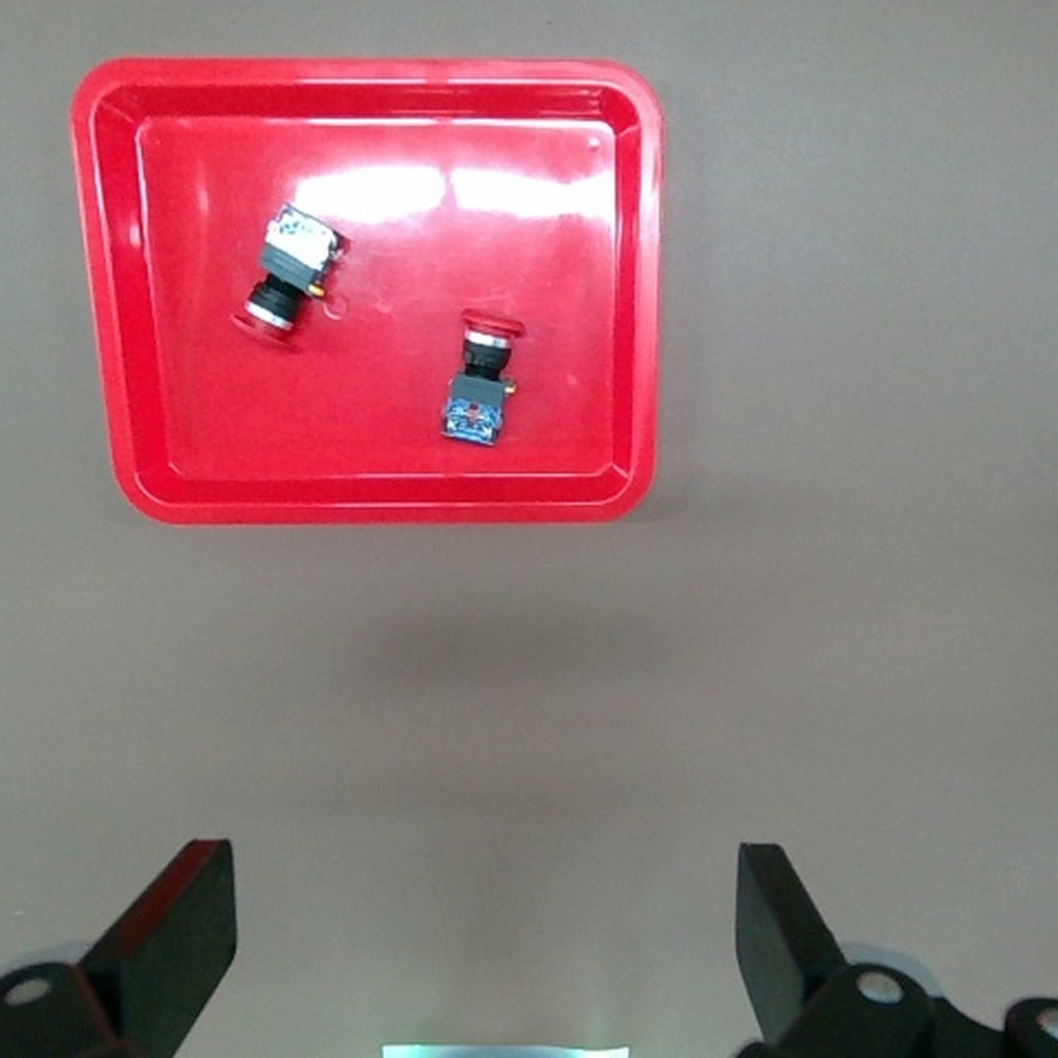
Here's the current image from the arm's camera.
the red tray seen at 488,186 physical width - 33 centimeters
